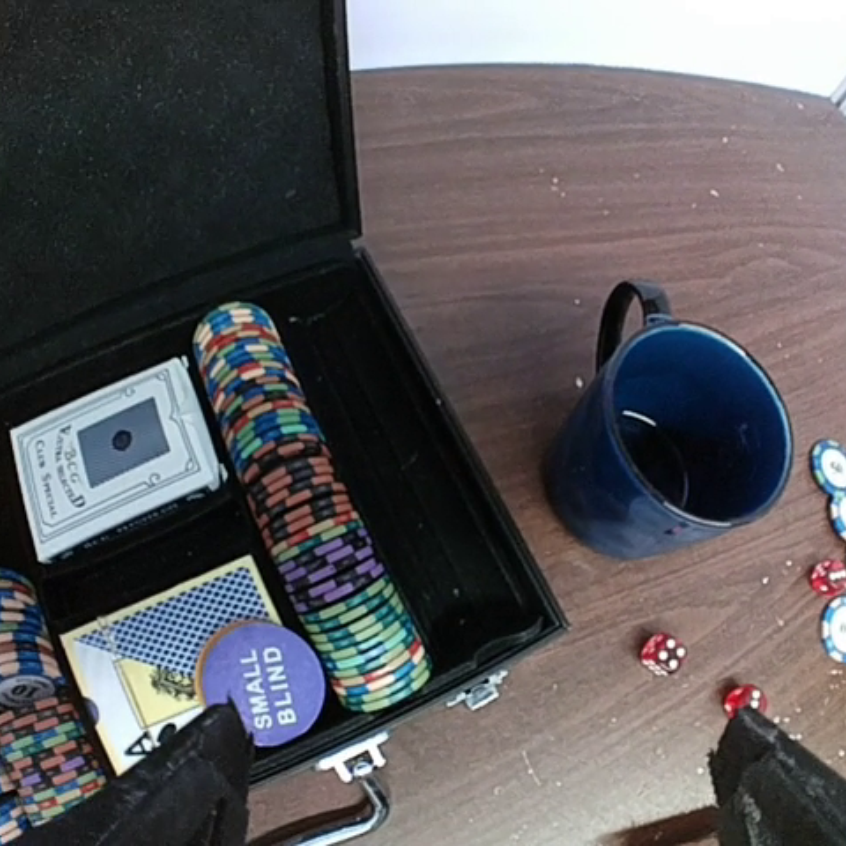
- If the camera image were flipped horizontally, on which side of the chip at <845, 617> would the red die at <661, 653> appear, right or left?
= right
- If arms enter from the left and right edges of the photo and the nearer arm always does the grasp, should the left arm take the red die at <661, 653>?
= no
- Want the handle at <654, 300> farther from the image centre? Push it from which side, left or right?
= left
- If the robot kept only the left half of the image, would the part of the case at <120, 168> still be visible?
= yes
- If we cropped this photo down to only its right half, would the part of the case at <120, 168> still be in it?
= no
